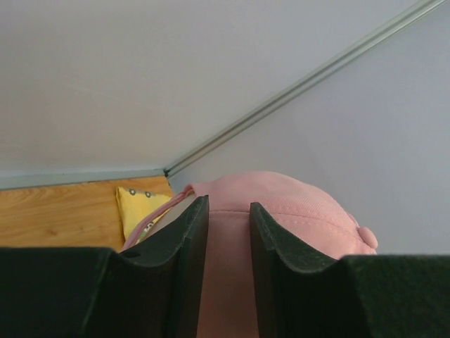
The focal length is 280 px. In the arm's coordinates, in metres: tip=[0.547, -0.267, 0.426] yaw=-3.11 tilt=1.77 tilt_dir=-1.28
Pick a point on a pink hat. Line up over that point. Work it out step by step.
Pink hat: at (304, 209)
Where the gripper would land: (227, 205)
Gap right in the image ~ 0.028 m
Gap up in the image ~ 0.001 m
Image right, in the arm's axes = (cos(yaw), sin(yaw)) = (cos(-3.11), sin(-3.11)) = (-1.000, -0.032)
Image up, in the arm's axes = (-sin(yaw), cos(yaw)) = (0.032, -1.000)
Move = gap right * image right + gap up * image up = 0.028 * (-1.000, -0.032) + 0.001 * (0.032, -1.000) = (-0.028, -0.002) m
Goal = tip + move = (0.547, -0.267) + (-0.028, -0.002) = (0.519, -0.269) m
Distance to move = sqrt((-0.028)**2 + (-0.002)**2) = 0.028 m
Lined up to begin with (within 0.02 m)? 0.028 >= 0.02, so no
